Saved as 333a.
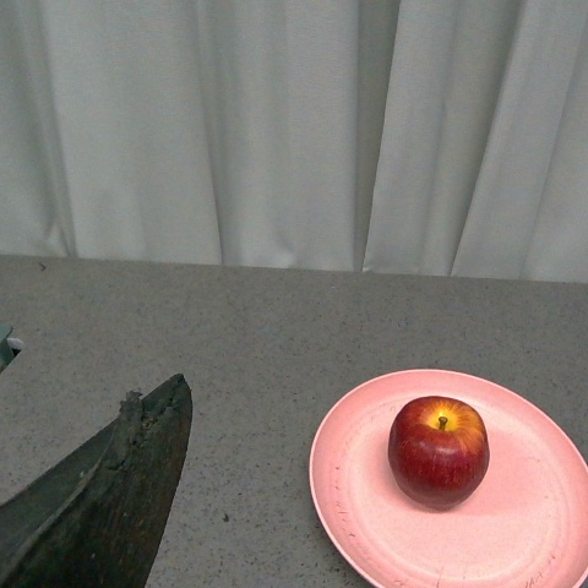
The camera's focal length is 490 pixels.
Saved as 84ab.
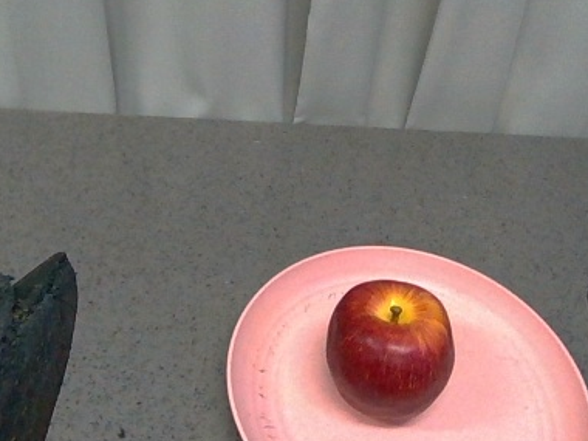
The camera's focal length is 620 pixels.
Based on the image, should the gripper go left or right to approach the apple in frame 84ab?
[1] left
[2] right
[2]
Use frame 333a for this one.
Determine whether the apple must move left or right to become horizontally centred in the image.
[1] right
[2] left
[2]
